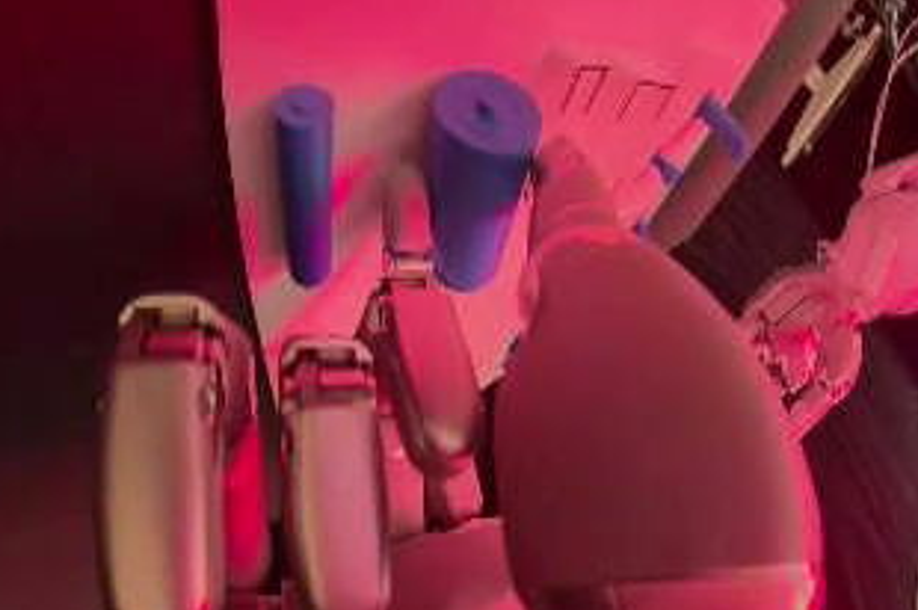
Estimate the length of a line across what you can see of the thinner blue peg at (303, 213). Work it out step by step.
Real size ≈ 5.0 cm
Edge pixels: (303, 87), (303, 285)
Apparent size = 285 - 87 = 198 px
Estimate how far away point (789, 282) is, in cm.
31.4
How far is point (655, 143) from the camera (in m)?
0.238
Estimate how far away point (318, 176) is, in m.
0.092
